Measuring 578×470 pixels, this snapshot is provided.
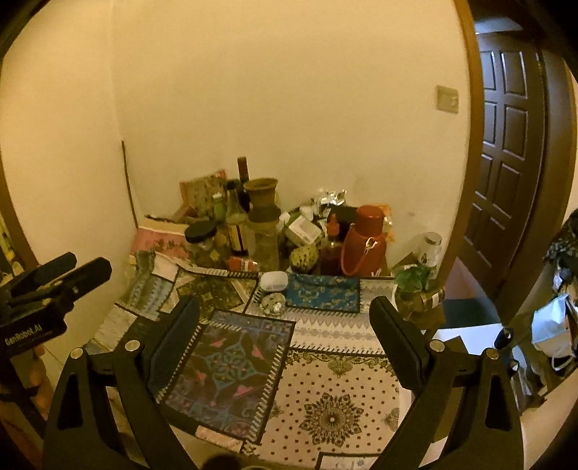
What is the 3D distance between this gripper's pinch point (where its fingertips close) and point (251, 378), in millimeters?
322

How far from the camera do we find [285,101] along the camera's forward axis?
63.0 centimetres

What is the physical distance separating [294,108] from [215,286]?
601mm

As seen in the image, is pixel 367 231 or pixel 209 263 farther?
pixel 209 263

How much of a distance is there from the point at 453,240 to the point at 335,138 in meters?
0.639

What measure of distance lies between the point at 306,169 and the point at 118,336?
2.583ft

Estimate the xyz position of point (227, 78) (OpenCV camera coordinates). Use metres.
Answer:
(-0.195, -0.562, 0.615)

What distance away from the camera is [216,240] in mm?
605

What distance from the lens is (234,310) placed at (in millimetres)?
504

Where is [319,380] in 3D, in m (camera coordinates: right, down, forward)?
(0.067, 0.255, 0.339)

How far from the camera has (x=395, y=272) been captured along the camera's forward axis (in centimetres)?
78.5

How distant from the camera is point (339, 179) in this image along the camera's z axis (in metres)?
0.738

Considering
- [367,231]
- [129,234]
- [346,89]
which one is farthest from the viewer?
[129,234]

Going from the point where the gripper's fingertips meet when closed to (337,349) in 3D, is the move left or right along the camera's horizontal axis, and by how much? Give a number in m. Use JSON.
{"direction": "right", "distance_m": 0.108}

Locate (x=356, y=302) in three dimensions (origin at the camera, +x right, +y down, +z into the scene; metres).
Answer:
(0.175, 0.150, 0.493)

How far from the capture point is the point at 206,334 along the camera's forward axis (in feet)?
1.464

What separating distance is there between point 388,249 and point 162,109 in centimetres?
111.4

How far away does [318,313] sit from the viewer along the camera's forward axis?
479 millimetres

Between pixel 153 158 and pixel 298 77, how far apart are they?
0.720m

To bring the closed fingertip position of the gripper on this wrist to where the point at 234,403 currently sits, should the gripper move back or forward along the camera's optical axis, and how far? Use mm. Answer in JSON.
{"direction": "forward", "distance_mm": 180}

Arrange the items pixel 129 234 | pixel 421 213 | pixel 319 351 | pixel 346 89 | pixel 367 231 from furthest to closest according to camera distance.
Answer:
pixel 129 234 > pixel 421 213 > pixel 346 89 > pixel 367 231 > pixel 319 351

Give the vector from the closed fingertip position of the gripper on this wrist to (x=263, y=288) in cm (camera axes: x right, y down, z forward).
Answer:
(-4.5, 7.9, 37.9)

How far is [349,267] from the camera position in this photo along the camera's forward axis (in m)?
0.502

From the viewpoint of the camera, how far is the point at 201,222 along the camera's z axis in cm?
59.4

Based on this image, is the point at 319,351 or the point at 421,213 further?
the point at 421,213

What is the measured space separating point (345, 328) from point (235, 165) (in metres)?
0.672
